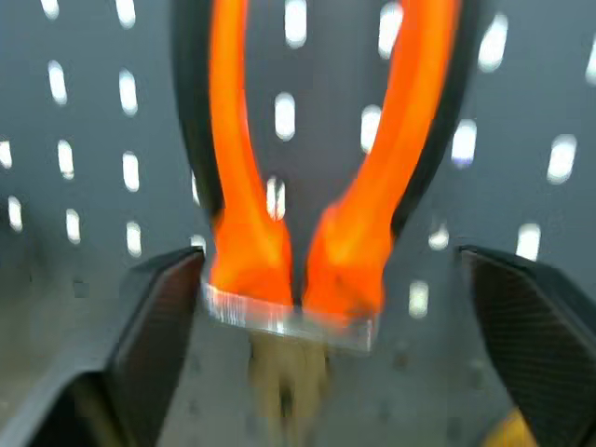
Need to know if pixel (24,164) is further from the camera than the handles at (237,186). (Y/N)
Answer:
Y.
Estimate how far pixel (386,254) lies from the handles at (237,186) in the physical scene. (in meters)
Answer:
0.03 m.
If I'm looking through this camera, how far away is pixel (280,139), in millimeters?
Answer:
101 mm.
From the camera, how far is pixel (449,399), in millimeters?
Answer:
116 mm.
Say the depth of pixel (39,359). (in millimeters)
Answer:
146 mm.
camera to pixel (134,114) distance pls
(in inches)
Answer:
4 in.
